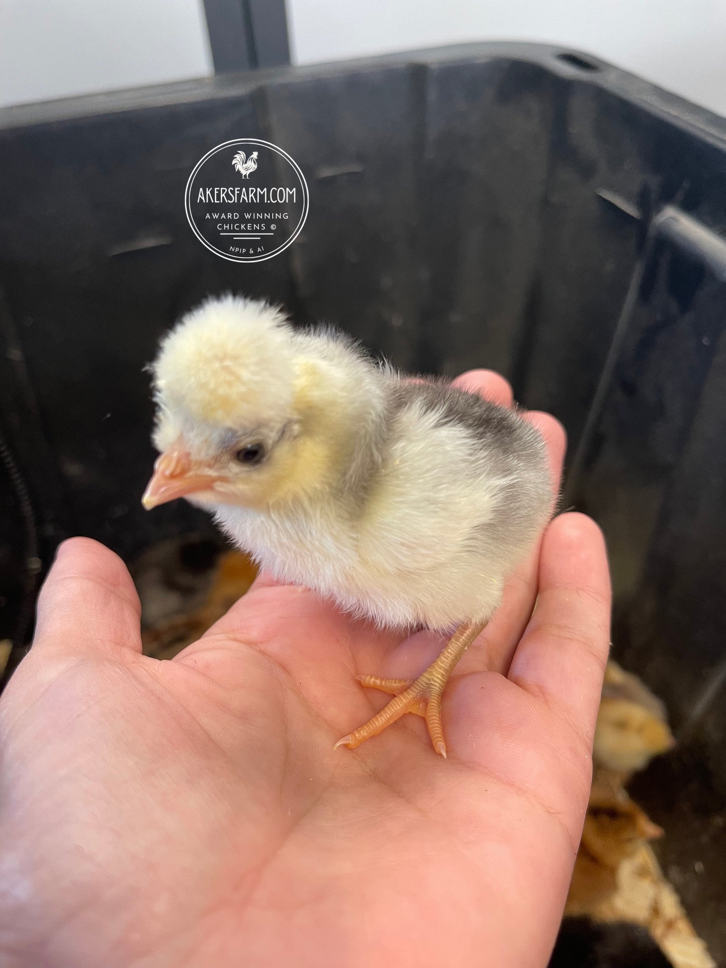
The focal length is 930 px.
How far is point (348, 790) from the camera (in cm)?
15.9
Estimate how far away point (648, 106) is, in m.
0.197
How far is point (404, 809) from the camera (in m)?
0.153
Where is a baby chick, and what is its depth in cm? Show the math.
Position in the image: (348, 477)
Endpoints: (167, 338), (500, 594)
Span in the image = sqrt((500 - 167)^2 + (594 - 338)^2) = 420 px
Physical span ≈ 7.0 cm
Distance = focal length * physical span / span in the image = 930 * 7.0 / 420 = 15.5 cm
